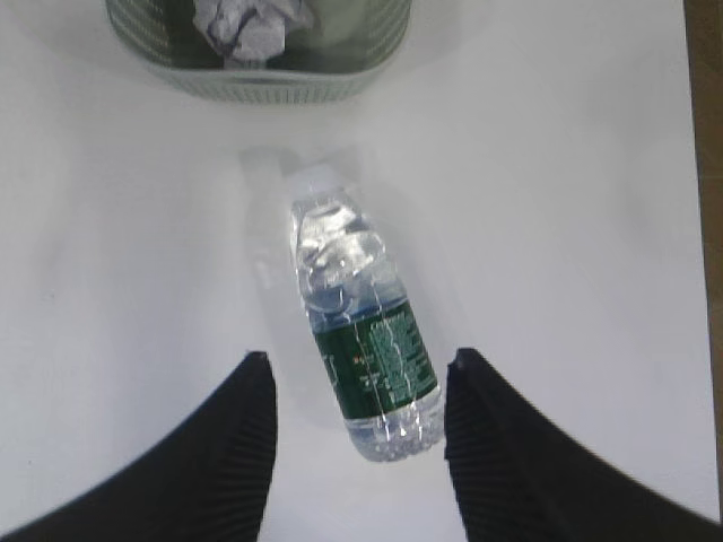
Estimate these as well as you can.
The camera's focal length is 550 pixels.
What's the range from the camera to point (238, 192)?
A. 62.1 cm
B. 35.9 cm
B.

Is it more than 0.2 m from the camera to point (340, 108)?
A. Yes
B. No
A.

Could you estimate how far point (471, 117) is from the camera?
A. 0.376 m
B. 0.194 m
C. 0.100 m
A.

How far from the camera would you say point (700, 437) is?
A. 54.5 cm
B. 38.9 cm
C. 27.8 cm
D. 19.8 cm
B.

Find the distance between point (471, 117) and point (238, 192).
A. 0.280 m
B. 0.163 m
B.

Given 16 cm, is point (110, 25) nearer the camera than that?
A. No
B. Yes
A.

